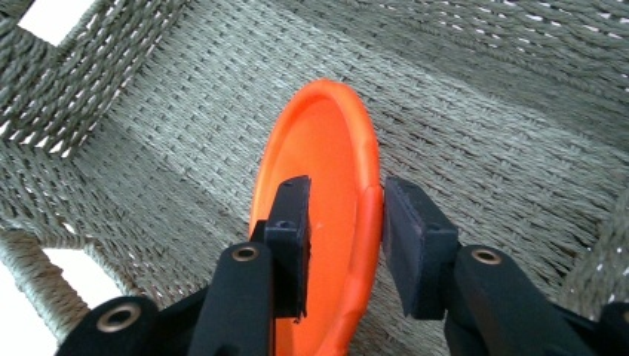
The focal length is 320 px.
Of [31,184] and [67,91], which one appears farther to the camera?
[67,91]

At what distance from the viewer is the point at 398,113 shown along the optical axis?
0.229 meters

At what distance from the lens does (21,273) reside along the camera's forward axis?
137 millimetres

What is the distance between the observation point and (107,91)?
0.292 metres

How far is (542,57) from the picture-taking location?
20.0 centimetres

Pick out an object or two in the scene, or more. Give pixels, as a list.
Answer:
- orange plastic plate [319, 184]

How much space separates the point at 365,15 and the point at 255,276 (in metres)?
0.249

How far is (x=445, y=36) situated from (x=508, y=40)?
43 mm

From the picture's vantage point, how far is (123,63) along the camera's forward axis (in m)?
0.290

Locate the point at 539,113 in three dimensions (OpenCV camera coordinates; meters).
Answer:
(0.143, -0.042, 0.202)

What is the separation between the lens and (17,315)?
0.944 feet

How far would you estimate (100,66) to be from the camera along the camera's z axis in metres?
0.276

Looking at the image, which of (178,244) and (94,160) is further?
(94,160)

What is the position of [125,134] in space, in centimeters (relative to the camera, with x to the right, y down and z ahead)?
(-17.2, -4.1, 29.4)

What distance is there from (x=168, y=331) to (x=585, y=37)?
0.764ft

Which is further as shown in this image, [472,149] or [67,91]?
[67,91]

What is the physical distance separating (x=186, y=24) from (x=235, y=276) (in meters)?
0.315

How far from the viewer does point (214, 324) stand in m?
0.051
